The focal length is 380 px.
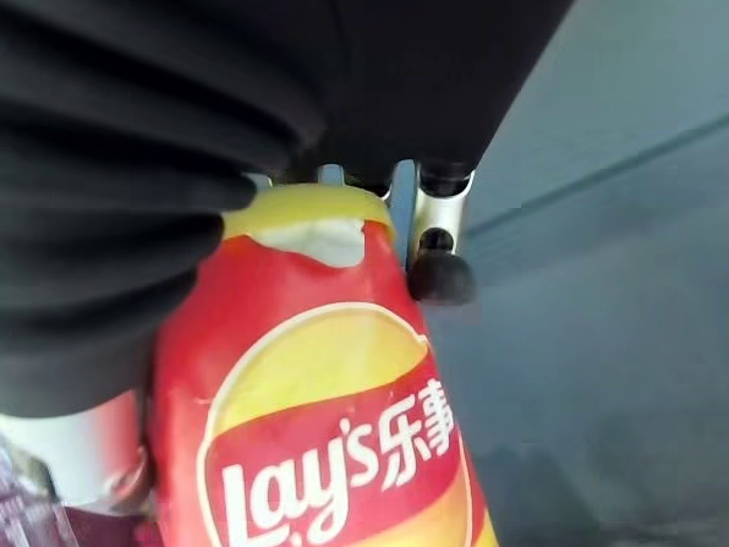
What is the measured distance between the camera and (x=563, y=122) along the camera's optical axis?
0.231 m

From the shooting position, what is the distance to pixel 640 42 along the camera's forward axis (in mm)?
215

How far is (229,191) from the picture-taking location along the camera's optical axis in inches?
2.37

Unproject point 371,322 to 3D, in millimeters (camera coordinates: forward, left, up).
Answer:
(85, -1, -11)

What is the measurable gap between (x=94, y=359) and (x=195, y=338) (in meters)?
0.019

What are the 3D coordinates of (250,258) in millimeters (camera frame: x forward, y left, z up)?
(82, 25, 3)

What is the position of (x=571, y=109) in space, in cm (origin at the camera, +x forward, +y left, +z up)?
(22.9, -11.7, 9.3)

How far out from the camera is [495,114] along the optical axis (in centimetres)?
7.4

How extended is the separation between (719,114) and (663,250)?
0.236 feet

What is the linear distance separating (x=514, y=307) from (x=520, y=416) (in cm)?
7.1

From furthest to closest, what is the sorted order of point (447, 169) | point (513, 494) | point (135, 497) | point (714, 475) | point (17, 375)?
point (513, 494), point (714, 475), point (447, 169), point (135, 497), point (17, 375)

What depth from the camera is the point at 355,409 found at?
0.254 feet

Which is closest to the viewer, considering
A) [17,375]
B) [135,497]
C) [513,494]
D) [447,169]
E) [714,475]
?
[17,375]

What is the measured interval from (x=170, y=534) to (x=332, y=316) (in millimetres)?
53

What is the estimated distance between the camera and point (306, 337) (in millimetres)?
79

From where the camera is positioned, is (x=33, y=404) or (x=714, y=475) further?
(x=714, y=475)

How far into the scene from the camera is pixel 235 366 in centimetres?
7.5

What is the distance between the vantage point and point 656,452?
22.8 centimetres

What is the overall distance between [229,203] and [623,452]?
0.891ft

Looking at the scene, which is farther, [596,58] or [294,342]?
[596,58]

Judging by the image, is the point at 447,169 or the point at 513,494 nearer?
the point at 447,169

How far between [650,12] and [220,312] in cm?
26.6

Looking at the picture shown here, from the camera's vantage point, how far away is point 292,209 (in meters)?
0.087
